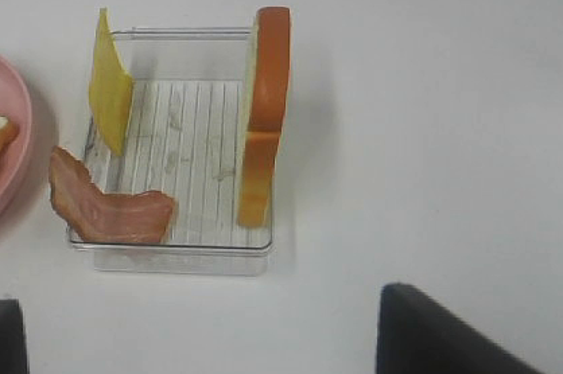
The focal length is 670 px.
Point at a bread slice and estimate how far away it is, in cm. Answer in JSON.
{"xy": [267, 70], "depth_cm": 38.6}
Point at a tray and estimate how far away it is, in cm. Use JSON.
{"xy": [183, 137], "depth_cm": 52.2}
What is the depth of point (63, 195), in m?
0.414
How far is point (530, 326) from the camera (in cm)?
42.3
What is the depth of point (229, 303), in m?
0.446
